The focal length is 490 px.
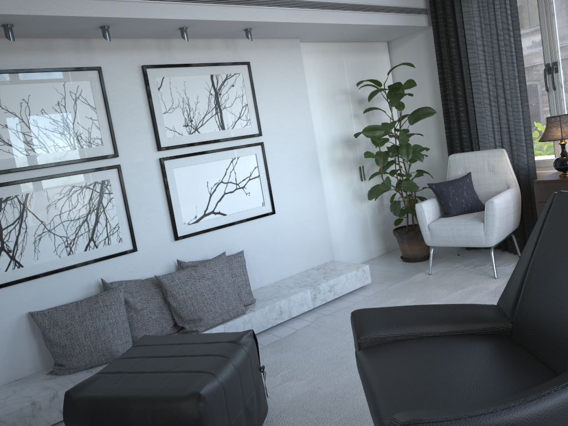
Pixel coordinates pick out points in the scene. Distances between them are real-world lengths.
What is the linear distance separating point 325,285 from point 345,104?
1638mm

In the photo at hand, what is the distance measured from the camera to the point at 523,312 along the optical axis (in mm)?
1604

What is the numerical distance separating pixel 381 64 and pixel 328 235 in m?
1.70

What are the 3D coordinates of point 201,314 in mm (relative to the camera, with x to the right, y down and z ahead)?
(-465, 685, 2772)

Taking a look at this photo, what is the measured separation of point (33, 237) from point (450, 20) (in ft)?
10.9

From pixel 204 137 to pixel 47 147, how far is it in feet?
3.12

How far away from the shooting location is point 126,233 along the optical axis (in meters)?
2.88

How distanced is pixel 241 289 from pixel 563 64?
2709 mm

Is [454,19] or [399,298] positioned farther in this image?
[454,19]

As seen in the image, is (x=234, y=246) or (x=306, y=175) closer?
(x=234, y=246)

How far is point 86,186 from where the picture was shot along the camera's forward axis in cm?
275

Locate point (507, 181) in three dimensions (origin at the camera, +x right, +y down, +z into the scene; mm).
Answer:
(1644, -86, 3618)

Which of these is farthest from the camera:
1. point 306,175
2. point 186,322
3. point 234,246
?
point 306,175

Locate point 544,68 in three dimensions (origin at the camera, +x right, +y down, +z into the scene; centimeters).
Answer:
(184, -88, 347)

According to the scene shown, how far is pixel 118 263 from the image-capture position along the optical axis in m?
2.86

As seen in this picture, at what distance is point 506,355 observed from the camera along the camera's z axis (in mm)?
1531

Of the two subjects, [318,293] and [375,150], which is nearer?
[318,293]

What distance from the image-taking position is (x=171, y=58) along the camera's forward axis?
10.2 ft

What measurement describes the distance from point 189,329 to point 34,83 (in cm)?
156

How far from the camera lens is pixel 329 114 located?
13.3 ft

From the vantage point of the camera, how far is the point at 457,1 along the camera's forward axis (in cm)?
379

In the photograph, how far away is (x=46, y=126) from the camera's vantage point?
263cm

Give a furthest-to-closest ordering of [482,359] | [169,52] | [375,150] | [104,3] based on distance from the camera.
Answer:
[375,150] → [169,52] → [104,3] → [482,359]
